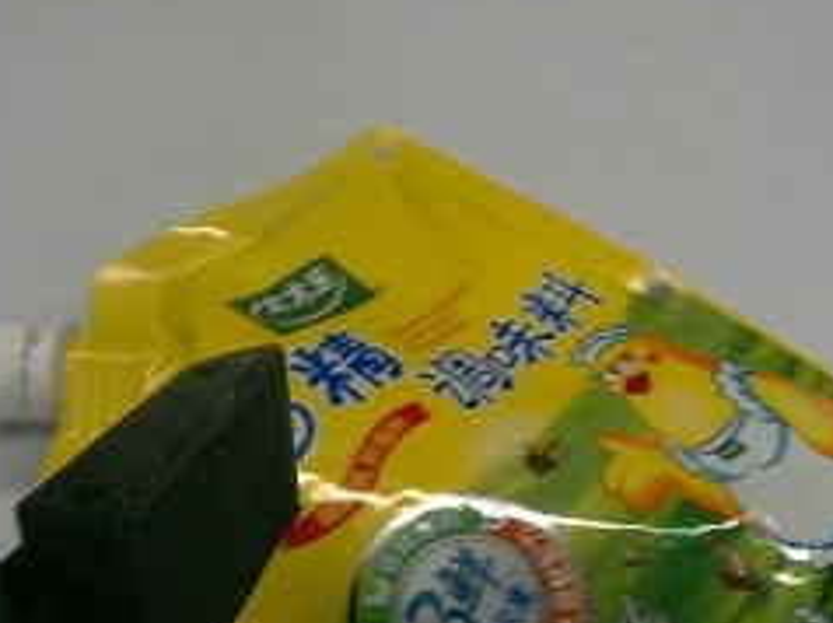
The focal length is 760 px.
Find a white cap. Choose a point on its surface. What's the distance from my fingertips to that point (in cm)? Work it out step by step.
Where the fingertips would meet: pixel (593, 393), depth ≈ 11.4 cm
White cap: pixel (1, 362), depth ≈ 15.8 cm
Forward = object depth − fingertip depth = 15.8 − 11.4 = 4.4 cm
Right of the fingertips ≈ -12.0 cm
Down from the fingertips ≈ -0.4 cm
Straight-line distance = √(forward² + right² + down²) = √(4.4² + (-12.0)² + (-0.4)²) = 12.8 cm
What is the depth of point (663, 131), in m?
0.28
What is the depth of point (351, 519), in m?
0.14
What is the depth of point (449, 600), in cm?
13.7
